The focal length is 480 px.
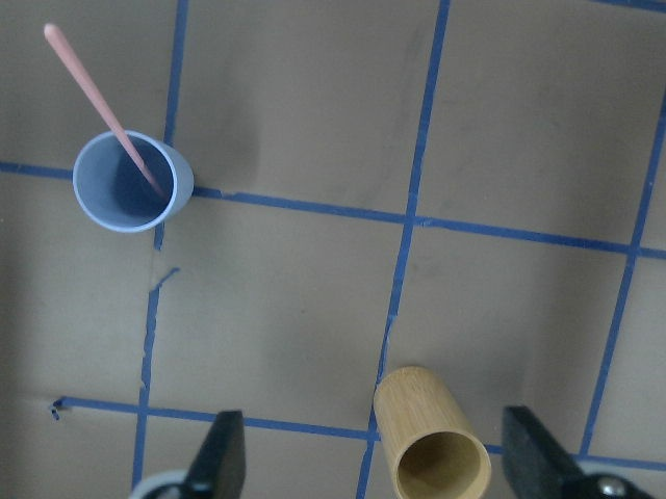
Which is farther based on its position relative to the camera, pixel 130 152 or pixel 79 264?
pixel 79 264

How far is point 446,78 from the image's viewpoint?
1.519ft

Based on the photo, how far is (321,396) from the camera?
0.510 m

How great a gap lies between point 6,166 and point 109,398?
9.94 inches

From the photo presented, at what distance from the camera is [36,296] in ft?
1.591

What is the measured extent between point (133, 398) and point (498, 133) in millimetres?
459

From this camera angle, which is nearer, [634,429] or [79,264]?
[79,264]

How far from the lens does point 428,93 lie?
465mm

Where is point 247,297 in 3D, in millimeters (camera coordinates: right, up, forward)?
(-89, -49, 491)

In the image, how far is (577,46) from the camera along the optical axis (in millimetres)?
462

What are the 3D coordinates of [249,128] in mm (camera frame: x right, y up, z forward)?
(-83, 117, 465)

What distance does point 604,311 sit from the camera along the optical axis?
505mm

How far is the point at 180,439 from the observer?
0.513 metres

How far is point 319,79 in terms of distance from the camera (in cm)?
46.0

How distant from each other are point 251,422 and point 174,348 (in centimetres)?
11.3

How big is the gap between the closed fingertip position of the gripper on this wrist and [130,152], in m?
0.305

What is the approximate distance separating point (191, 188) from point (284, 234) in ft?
0.321

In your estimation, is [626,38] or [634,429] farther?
[634,429]

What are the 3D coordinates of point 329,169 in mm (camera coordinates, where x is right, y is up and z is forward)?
(-6, 78, 473)

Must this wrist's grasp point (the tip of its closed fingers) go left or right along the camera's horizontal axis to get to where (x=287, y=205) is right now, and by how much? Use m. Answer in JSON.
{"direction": "left", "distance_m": 0.059}

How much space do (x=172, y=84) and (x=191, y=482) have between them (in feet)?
1.390

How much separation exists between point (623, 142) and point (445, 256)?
207 millimetres

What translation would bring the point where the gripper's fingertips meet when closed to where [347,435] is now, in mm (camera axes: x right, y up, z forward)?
(1, -141, 358)

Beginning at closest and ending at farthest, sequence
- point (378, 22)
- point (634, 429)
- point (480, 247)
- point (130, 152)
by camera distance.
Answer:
point (130, 152) < point (378, 22) < point (480, 247) < point (634, 429)

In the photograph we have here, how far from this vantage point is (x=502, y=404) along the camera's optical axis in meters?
0.518

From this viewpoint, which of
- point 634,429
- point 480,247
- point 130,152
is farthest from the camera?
point 634,429

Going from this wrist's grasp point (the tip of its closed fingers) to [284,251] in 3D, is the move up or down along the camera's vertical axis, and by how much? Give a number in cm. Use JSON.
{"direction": "up", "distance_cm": 5.6}
